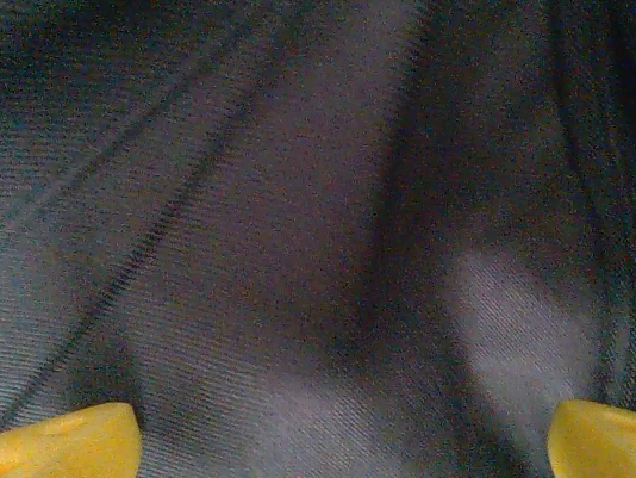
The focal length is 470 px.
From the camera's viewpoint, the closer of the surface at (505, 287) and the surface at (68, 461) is the surface at (68, 461).
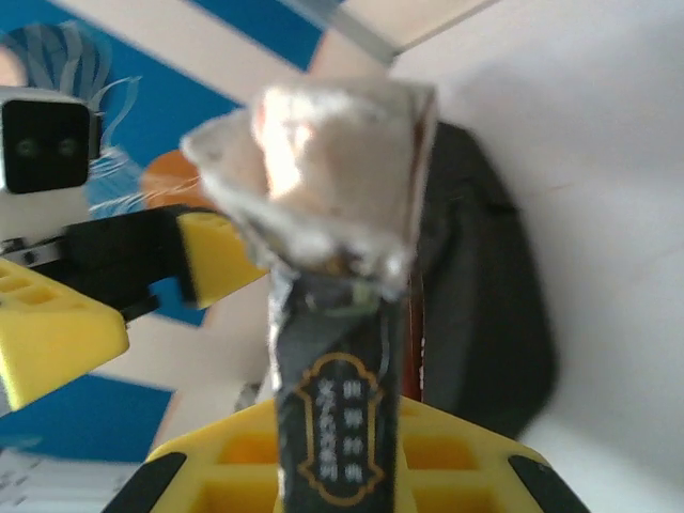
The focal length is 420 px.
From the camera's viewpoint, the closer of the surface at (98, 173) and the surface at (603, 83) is the surface at (603, 83).
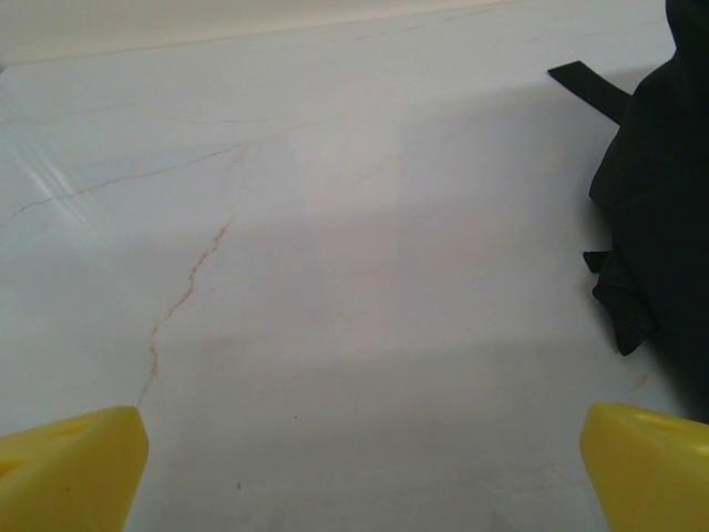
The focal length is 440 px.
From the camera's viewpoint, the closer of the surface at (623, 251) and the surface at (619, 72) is the surface at (623, 251).
